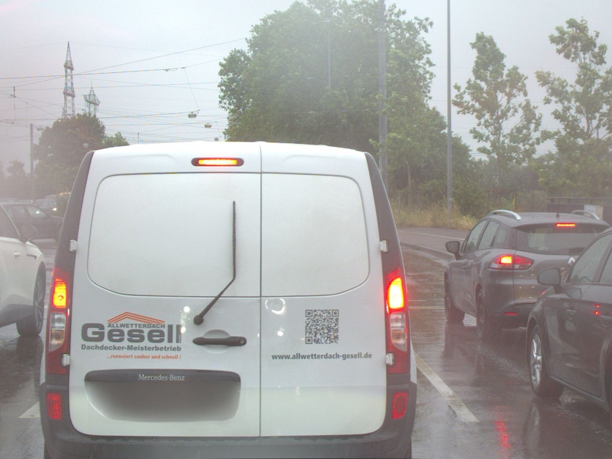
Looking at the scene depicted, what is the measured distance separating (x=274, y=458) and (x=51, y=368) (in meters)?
1.07

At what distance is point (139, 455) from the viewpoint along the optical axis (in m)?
5.71

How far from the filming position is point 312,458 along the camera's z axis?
5.71 metres

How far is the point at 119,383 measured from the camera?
18.8ft

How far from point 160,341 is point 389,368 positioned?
1.02 metres

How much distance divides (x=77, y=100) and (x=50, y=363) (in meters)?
1.17

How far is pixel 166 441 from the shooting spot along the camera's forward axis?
5.75 m

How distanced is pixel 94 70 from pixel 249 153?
77 cm

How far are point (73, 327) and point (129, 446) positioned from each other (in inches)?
22.7

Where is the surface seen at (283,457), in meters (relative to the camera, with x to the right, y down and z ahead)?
(-0.10, 0.99, 5.73)

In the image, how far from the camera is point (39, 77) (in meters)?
5.83

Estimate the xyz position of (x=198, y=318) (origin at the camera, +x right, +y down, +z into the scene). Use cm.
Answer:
(-47, 39, 576)

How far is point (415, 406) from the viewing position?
590 cm

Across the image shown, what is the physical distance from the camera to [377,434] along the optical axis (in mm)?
5812

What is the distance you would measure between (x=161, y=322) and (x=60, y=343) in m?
0.46

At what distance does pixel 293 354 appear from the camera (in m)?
5.79

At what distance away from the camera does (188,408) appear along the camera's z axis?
18.8 feet

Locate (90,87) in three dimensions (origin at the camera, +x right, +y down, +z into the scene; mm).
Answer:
(-948, -621, 5753)
